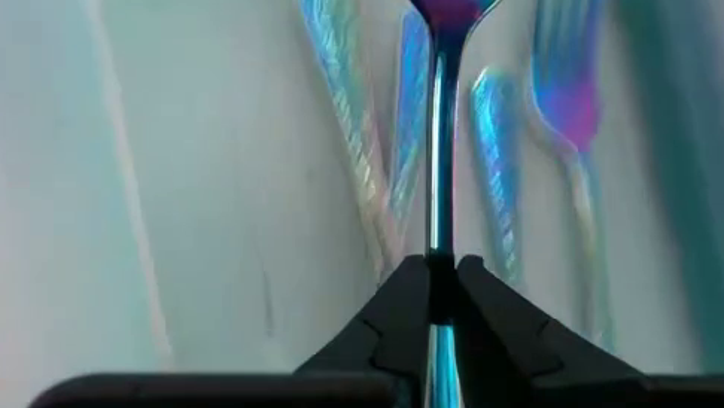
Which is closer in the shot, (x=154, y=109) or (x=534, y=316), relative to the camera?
(x=534, y=316)

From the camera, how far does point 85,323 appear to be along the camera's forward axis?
154 mm

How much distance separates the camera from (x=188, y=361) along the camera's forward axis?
154 millimetres

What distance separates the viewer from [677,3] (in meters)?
0.175

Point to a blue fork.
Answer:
[443,90]

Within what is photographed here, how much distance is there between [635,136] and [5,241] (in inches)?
8.35

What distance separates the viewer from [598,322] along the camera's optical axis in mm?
166

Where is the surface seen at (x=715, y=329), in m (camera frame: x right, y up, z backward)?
(0.131, -0.047, -0.171)

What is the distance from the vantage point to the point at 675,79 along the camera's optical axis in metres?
0.173

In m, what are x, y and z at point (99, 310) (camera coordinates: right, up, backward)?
(-0.081, -0.033, -0.155)

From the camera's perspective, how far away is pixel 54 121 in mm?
155

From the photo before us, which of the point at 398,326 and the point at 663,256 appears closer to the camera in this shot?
the point at 398,326

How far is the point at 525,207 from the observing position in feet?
0.542

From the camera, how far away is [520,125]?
16.7 centimetres

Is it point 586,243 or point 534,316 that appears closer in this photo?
point 534,316

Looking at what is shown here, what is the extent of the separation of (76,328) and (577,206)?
0.169 meters

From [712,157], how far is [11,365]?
24.9 centimetres

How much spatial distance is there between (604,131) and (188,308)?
0.154 meters
